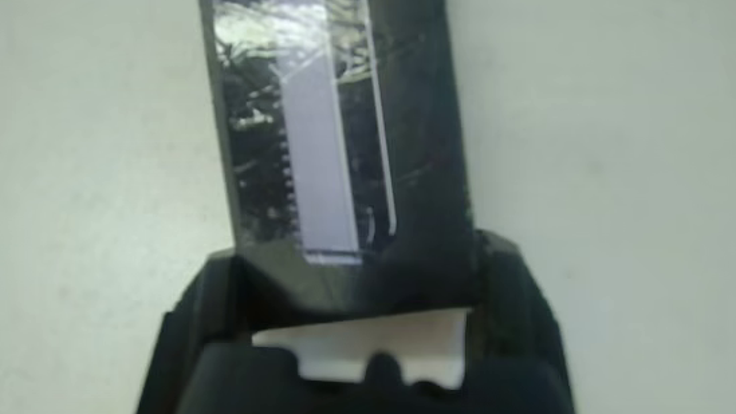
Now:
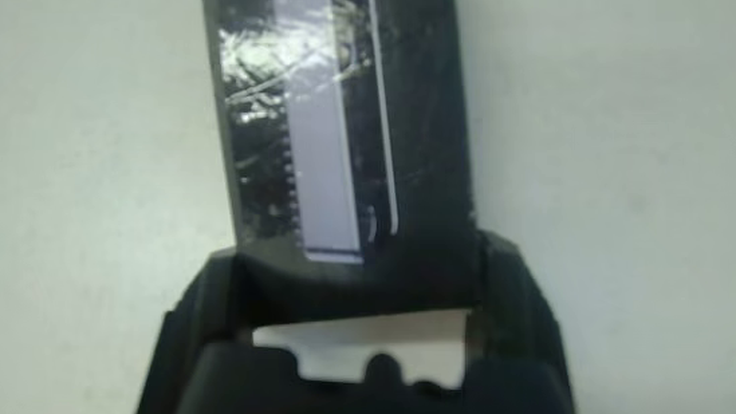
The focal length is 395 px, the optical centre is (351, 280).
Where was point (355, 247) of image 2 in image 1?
moved
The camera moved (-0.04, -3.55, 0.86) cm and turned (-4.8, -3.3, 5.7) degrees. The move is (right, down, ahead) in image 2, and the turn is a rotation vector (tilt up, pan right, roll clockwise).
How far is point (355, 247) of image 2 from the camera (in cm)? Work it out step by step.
In image 1: it moved, so can't triangulate
Depth: about 9.1 cm
